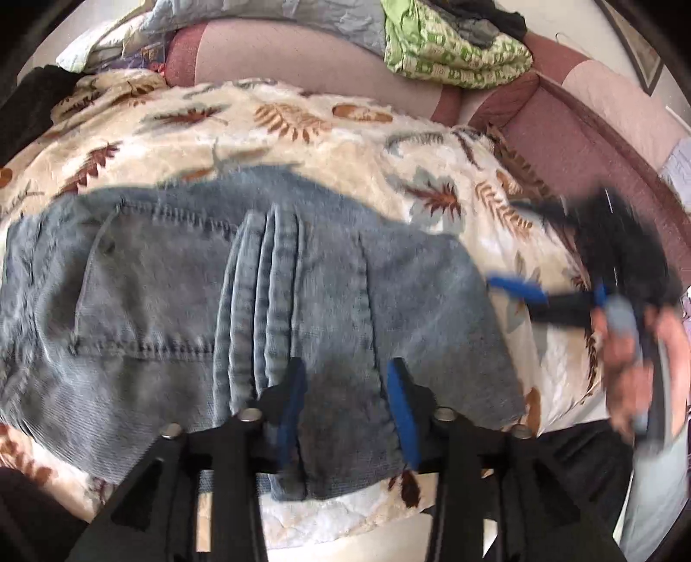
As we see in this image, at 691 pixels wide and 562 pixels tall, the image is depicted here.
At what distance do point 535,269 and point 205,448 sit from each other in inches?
16.23

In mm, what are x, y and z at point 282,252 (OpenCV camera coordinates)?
(-37, -27, 154)

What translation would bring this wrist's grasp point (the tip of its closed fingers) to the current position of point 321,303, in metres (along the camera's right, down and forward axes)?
(-0.013, -0.031, 0.023)

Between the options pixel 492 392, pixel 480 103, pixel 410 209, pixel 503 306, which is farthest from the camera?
pixel 480 103

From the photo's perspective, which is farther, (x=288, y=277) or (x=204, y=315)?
(x=288, y=277)

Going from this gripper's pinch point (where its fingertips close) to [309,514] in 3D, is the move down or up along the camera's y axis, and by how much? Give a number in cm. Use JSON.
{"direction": "down", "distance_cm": 8.8}

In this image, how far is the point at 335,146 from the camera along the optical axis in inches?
10.90

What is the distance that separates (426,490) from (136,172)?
0.381m

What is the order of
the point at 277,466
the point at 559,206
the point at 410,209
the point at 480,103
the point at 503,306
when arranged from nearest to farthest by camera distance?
the point at 277,466, the point at 559,206, the point at 503,306, the point at 410,209, the point at 480,103

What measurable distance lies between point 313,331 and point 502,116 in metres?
0.884

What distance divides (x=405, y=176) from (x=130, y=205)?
1.011 feet

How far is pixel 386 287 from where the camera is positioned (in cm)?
17.9

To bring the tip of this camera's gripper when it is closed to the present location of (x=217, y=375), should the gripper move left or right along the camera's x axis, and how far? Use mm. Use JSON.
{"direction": "left", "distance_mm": 61}

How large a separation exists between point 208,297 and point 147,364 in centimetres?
5.2

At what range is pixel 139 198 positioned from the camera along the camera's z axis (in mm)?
138

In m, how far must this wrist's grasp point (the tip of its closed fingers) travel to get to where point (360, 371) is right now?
0.016

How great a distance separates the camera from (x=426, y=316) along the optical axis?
17.8 centimetres

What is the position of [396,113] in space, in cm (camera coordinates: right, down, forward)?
(12.0, -42.2, 49.6)

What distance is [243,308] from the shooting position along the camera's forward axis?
137 mm

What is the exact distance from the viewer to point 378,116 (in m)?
0.442

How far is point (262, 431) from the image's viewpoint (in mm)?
71

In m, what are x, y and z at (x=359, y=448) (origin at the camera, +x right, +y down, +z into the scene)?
(0.007, 0.075, 0.115)

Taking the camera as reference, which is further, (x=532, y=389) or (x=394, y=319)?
(x=532, y=389)

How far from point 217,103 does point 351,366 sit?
44.7 cm

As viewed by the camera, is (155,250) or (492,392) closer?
(155,250)

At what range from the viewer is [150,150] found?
21.2cm

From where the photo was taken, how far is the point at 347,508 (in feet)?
0.395
